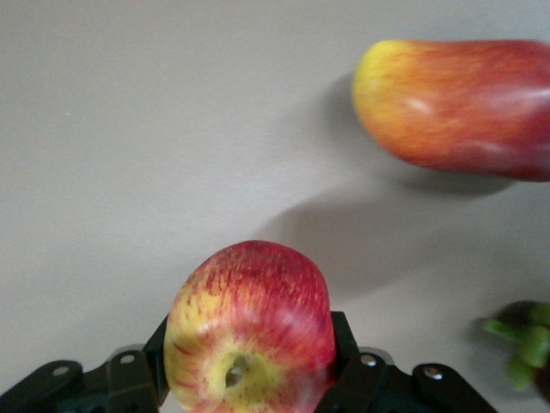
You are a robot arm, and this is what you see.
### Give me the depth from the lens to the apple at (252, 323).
About 110 millimetres.

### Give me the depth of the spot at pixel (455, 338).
About 218 millimetres.

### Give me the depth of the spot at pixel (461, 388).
About 97 millimetres.

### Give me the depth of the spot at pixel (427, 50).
About 156 millimetres.

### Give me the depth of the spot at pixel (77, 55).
About 232 millimetres.

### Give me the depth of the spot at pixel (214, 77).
About 218 millimetres.

